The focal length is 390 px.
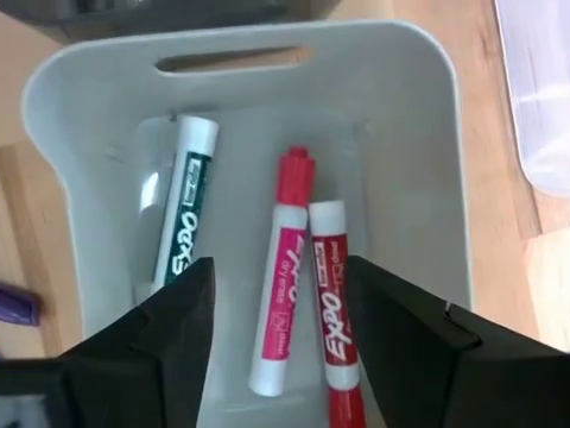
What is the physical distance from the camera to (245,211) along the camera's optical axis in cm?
20.0

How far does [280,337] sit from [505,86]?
0.179 metres

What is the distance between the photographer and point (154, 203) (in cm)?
19.4

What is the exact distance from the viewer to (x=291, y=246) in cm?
18.6

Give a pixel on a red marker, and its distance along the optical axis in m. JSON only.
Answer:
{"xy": [329, 296], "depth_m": 0.191}

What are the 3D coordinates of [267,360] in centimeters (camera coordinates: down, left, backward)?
(7.1, 0.9, -18.8)

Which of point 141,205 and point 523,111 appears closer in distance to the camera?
point 141,205

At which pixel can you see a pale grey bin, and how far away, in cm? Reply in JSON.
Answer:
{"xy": [419, 155], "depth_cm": 15.3}

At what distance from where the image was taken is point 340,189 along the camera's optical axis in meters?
0.205

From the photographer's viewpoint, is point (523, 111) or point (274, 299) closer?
point (274, 299)

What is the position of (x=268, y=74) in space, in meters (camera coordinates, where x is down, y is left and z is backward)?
(-0.057, 0.007, -0.159)

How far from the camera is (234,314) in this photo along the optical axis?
20.1cm

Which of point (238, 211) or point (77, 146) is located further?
point (238, 211)

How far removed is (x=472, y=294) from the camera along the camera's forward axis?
13.1cm

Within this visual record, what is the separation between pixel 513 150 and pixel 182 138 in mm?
178

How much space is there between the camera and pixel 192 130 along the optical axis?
0.589 ft

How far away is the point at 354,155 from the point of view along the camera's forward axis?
0.671 ft

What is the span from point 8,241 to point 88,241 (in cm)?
7.8
